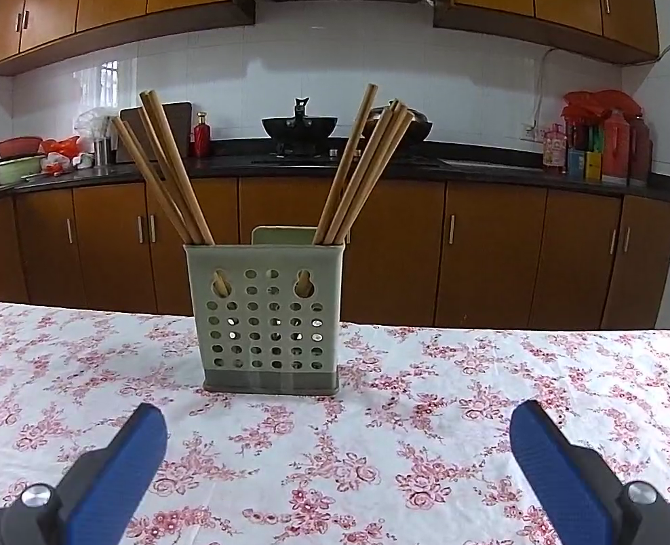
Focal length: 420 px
From the viewpoint, point (311, 6) is farther than the holder at (267, 318) by approximately 1.36 m.
From the viewpoint, point (529, 124) is farther than point (451, 165) by approximately 0.25 m.
From the viewpoint, point (491, 76) is farther than point (601, 186) by approximately 0.38 m.
From the viewpoint, point (15, 119) is farther than point (574, 322) by approximately 0.33 m.
The distance of the holder at (267, 318) from point (311, 6) is about 1.89 m.
The real-world distance between point (491, 76) and point (15, 119) is approximately 2.69 m.
A straight line from point (601, 186) to point (451, 165) would be 0.62 m long.
